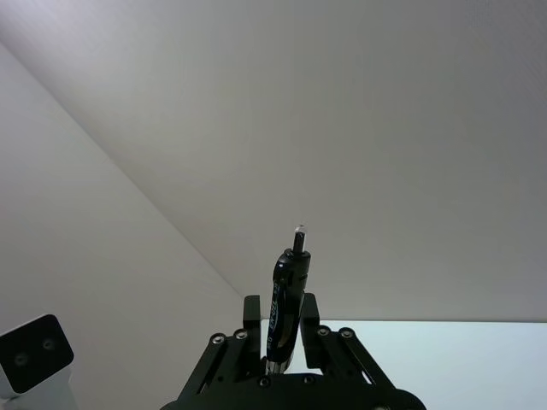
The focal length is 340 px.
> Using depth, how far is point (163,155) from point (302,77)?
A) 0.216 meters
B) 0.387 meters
B
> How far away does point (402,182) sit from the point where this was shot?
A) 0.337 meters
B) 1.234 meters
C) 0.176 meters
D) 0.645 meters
A
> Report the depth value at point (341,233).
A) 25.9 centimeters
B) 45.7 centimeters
B
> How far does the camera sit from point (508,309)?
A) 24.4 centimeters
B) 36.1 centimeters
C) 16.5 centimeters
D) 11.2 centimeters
B
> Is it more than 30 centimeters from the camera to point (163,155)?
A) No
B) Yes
B
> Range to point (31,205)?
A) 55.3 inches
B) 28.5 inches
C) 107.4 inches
B
